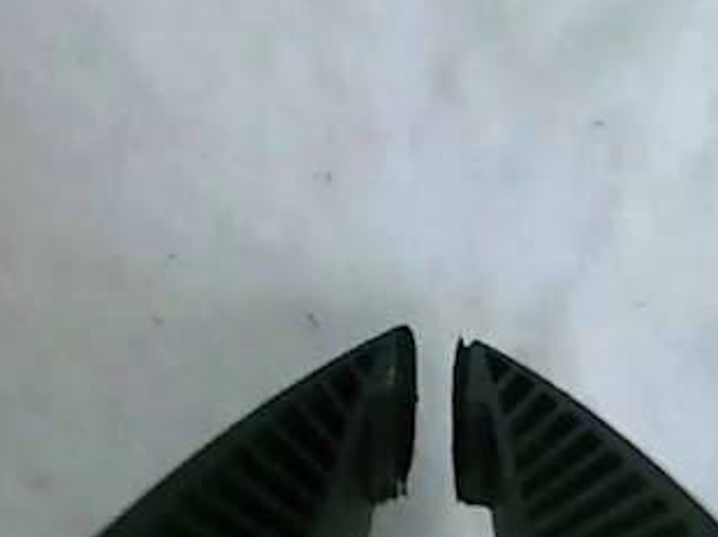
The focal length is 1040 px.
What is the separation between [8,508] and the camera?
174 mm

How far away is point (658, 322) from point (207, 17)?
9.3 centimetres

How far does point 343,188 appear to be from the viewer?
0.578 feet

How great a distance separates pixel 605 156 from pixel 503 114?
0.019 m

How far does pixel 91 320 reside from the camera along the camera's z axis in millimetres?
176

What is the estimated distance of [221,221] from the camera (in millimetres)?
176

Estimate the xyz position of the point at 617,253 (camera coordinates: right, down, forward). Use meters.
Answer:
(0.044, -0.003, 0.174)

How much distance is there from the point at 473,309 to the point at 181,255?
0.049 m

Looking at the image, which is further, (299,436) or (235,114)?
(235,114)

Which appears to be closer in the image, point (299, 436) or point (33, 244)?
point (299, 436)

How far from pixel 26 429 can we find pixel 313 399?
6.9cm

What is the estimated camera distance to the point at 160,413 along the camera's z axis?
0.569 feet

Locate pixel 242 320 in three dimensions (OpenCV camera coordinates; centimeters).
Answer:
(-1.9, 0.9, 17.4)

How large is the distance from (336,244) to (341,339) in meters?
0.016

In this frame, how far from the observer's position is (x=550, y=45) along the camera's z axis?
18.0 cm

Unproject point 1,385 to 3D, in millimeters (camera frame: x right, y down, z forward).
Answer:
(-57, 19, 176)

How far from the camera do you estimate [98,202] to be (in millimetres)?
178

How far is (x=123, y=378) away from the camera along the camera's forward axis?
0.175 meters

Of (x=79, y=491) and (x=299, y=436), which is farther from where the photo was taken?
(x=79, y=491)

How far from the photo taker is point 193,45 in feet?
0.590
